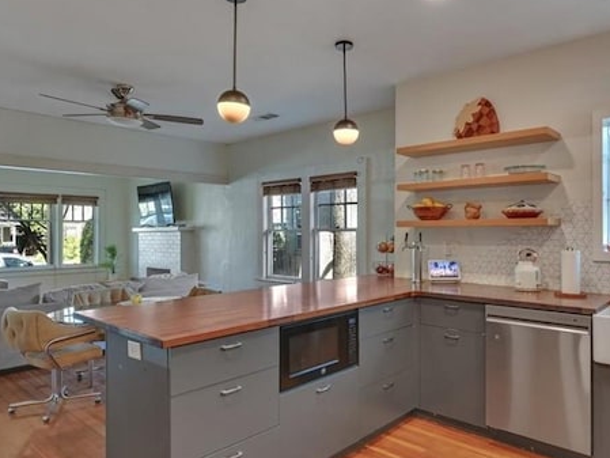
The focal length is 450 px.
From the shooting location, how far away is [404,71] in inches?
149

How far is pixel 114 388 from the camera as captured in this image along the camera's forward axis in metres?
2.32

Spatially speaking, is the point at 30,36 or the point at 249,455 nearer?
the point at 249,455

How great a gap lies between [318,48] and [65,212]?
736cm

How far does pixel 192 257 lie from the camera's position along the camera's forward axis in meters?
7.76

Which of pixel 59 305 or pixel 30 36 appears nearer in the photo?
pixel 30 36

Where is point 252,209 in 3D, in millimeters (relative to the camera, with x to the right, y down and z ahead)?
(-746, -275, 6723)

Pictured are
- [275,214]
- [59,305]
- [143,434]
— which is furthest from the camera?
[275,214]

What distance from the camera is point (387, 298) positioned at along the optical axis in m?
2.98

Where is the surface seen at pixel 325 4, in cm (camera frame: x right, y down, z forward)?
(13, -134, 274)

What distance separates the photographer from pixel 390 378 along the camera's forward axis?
304 centimetres

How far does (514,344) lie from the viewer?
270cm

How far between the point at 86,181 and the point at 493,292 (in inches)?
329

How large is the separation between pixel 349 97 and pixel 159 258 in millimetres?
5168

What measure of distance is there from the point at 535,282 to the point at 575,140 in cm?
105

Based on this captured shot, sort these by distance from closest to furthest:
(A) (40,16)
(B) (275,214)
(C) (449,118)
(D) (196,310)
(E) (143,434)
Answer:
1. (E) (143,434)
2. (D) (196,310)
3. (A) (40,16)
4. (C) (449,118)
5. (B) (275,214)

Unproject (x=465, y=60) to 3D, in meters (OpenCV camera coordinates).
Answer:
(1.28, -1.34, 3.49)

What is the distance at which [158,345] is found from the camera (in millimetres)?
1922

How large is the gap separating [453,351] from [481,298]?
1.50 ft

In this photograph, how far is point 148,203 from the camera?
8584 mm

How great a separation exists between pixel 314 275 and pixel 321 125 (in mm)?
1915

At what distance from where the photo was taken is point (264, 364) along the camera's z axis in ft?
7.46
